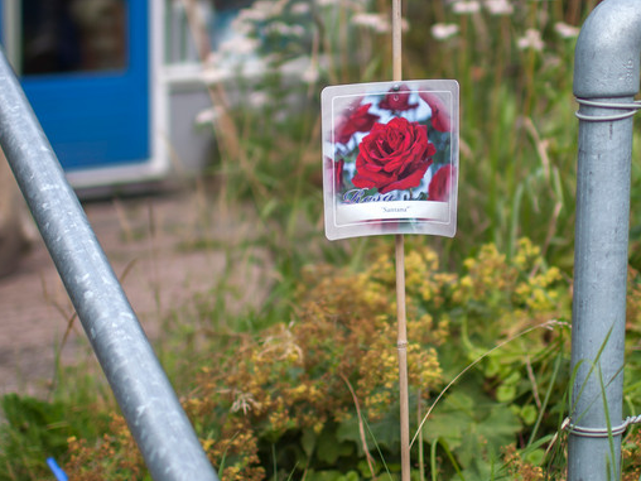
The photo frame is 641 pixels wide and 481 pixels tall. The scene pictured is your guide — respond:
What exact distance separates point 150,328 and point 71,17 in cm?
300

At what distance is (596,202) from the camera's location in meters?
1.46

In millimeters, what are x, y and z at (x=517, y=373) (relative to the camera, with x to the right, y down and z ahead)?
(377, 253, 2268)

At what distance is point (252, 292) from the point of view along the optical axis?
342cm

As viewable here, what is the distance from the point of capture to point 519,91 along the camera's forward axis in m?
3.17

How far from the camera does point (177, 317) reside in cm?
302

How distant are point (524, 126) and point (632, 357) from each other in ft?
2.92

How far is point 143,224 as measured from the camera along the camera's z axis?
16.6 ft

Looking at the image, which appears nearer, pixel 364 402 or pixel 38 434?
pixel 364 402

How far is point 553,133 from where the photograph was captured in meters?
2.95

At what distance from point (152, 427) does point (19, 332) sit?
9.43ft

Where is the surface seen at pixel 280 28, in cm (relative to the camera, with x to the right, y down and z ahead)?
(-12, -63, 355)

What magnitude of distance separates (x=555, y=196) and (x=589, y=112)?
1328mm

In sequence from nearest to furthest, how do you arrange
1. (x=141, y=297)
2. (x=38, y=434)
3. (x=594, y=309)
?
(x=594, y=309) < (x=38, y=434) < (x=141, y=297)

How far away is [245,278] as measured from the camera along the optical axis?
330 cm

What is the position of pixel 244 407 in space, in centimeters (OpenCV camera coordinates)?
(-13, 28, 204)

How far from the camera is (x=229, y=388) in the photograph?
2119 mm

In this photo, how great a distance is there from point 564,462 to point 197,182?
1679 mm

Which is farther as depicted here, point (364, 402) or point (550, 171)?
point (550, 171)

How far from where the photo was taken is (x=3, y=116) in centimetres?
171

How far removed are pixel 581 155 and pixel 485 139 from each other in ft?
5.35

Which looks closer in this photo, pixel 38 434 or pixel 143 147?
pixel 38 434

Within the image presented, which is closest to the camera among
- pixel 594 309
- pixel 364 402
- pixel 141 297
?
pixel 594 309
